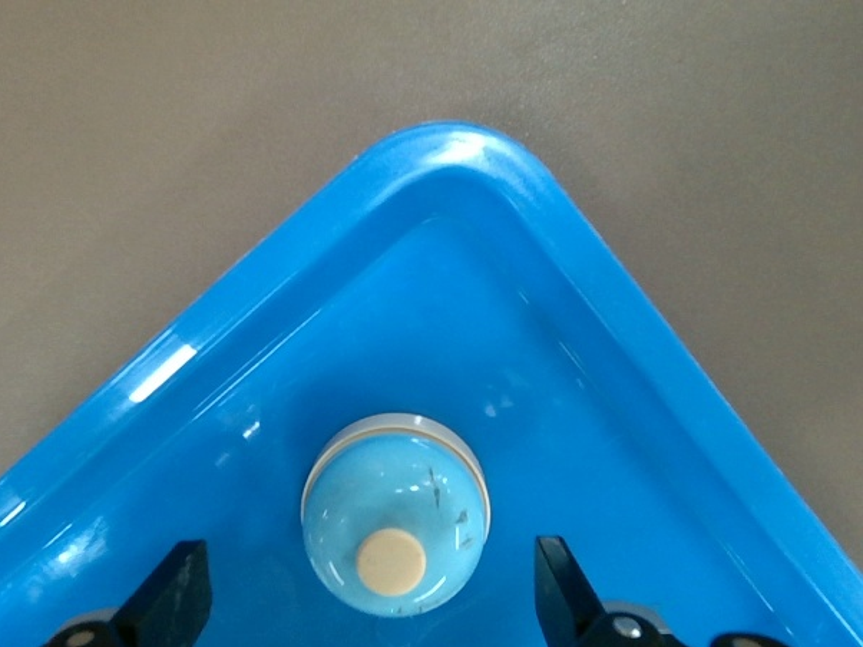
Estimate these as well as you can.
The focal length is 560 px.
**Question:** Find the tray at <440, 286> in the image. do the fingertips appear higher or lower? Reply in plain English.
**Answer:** The fingertips are lower in the image.

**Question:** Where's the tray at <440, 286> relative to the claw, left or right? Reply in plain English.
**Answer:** The lateral correction needed for the tray at <440, 286> is to the right.

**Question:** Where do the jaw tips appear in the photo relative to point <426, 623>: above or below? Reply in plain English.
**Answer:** In the photo, the jaw tips are above point <426, 623>.

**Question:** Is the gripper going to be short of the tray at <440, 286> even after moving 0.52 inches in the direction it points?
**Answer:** yes

